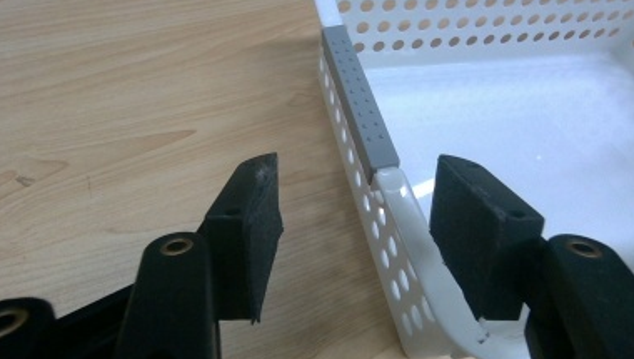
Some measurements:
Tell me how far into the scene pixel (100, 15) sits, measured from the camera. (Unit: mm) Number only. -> 276
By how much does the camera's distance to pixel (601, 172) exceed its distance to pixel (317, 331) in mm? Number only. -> 64
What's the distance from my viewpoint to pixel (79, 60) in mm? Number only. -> 249
